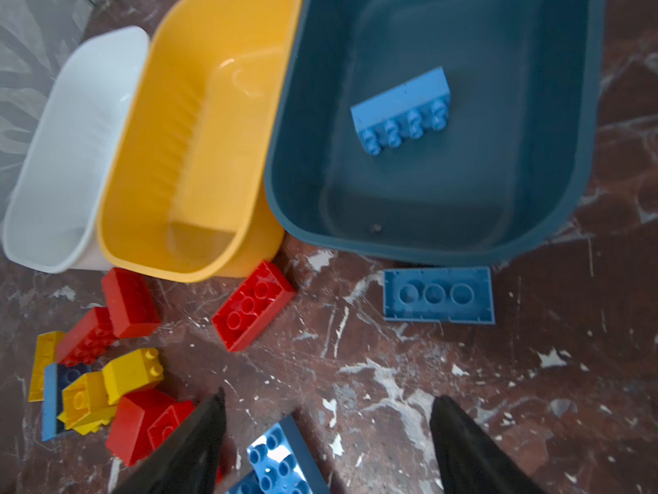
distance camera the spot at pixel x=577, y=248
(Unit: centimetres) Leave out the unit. 16.8
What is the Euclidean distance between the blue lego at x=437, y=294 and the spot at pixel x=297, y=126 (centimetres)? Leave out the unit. 14.3
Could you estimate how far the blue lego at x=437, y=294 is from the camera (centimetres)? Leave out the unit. 18.2
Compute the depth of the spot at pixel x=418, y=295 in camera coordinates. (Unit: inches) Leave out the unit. 7.2
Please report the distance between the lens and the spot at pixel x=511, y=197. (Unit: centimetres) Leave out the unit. 18.0
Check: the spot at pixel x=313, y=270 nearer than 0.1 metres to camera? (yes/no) No
